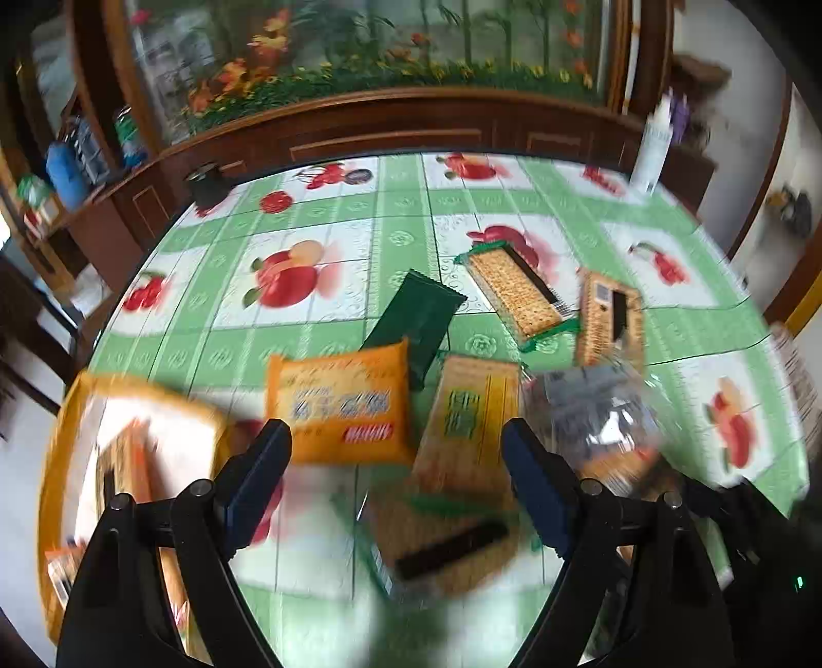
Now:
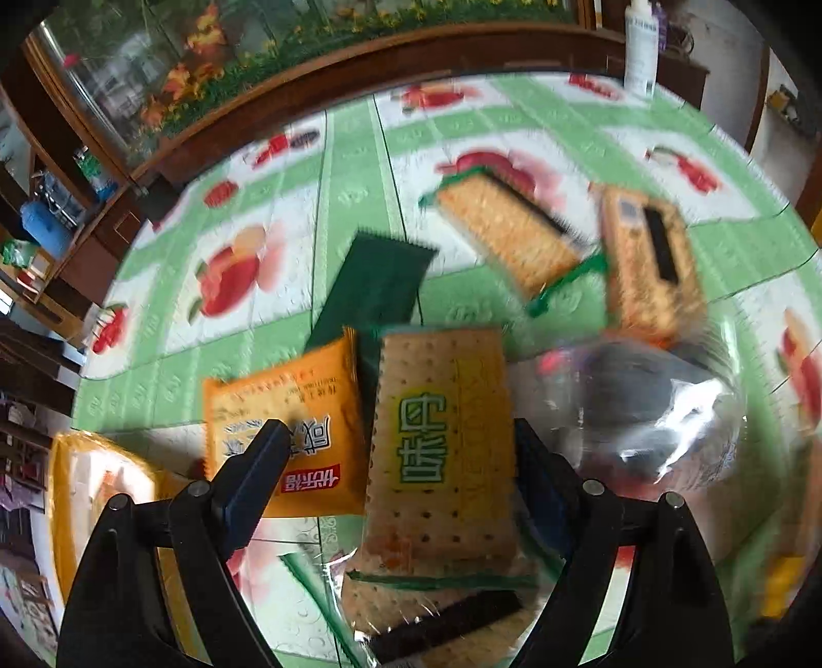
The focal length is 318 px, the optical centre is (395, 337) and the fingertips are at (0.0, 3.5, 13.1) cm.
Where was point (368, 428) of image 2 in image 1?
[413, 406]
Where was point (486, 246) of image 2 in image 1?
[501, 301]
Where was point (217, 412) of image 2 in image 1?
[284, 380]
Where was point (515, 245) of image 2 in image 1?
[520, 304]
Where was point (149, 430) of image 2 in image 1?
[189, 390]
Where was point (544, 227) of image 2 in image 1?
[542, 295]
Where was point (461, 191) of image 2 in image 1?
[488, 258]
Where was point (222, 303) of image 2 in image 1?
[280, 298]
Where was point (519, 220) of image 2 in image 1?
[525, 287]
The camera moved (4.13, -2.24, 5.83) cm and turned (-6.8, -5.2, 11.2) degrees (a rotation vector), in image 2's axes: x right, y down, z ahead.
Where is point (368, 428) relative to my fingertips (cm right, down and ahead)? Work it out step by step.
In image 1: (413, 406)
Lens distortion: small
With the camera's turn undone = (413, 406) rotated by (6.8, 5.2, -11.2) degrees = (451, 360)
Shift in x = 451 - 368 = 83 px
Pixels from centre = 451 - 395 = 56 px
Depth = (focal length * move right - pixels from centre * move ahead) / shift = (318 * 4.13 - 56 * 5.83) / 83 = (1313.34 - 326.48) / 83 = 986.86 / 83 = 11.9 cm
Right of the camera = (x - centre x) * depth / focal length = (368 - 395) * 11.9 / 318 = -1.0 cm
Down from the camera = (y - centre y) * depth / focal length = (428 - 337) * 11.9 / 318 = 3.4 cm
From the fingertips = (right, down, depth) - fingertips = (-1.0, 3.4, 11.9) - (0.0, 3.5, 13.1) = (-1.0, -0.1, -1.2) cm
Would the fingertips close on that exact spot? yes
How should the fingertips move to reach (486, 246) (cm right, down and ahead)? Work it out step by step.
In image 1: (501, 301)
Lens distortion: small
With the camera's turn undone = (501, 301) rotated by (6.8, 5.2, -11.2) degrees = (524, 236)
Shift in x = 524 - 486 = 38 px
Pixels from centre = 524 - 395 = 129 px
Depth = (focal length * move right - pixels from centre * move ahead) / shift = (318 * 4.13 - 129 * 5.83) / 38 = (1313.34 - 752.07) / 38 = 561.27 / 38 = 14.8 cm
Right of the camera ~ 4.5 cm
Down from the camera ~ -4.5 cm
From the fingertips = (right, down, depth) - fingertips = (4.5, -4.5, 14.8) - (0.0, 3.5, 13.1) = (4.5, -8.0, 1.7) cm
Would the fingertips close on that exact spot? no
